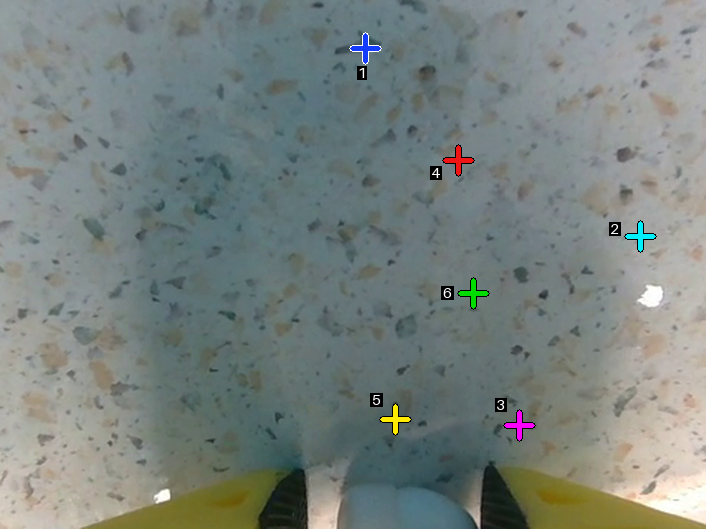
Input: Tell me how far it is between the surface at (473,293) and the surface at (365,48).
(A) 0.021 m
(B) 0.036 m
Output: (B) 0.036 m
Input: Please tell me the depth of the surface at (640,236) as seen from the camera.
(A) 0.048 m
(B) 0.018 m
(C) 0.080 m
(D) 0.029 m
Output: (C) 0.080 m
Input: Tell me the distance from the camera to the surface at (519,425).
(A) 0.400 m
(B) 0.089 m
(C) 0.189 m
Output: (B) 0.089 m
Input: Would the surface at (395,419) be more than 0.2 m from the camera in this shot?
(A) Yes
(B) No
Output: (B) No
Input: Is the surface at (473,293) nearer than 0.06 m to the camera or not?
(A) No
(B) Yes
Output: (A) No
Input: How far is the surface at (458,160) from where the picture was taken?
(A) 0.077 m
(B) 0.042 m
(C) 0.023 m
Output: (A) 0.077 m
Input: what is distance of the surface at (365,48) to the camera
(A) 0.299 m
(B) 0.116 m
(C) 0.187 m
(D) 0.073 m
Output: (D) 0.073 m
